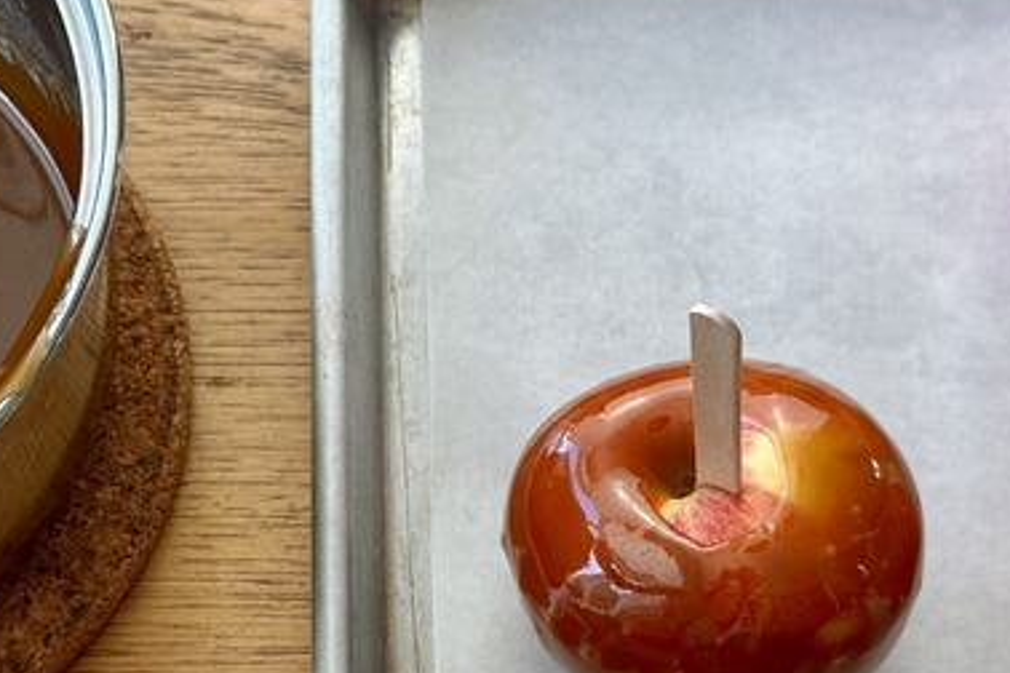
Operator: Does the surface at (770, 308) lie farther from the camera than the wooden popsicle stick near (714, 396)? True or false?
Robot: True
Operator: Along the viewing direction, how far away is the surface at (698, 134) in cm? Roughly is fine.
Robot: 60
Operator: Kindly provide the distance between the wooden popsicle stick near (714, 396) and the surface at (410, 663). Measure in cm. Roughly is fine.
Robot: 11
Operator: Find the distance between the surface at (410, 663) and the camera. Measure in cm. Roughly is fine.
Robot: 55
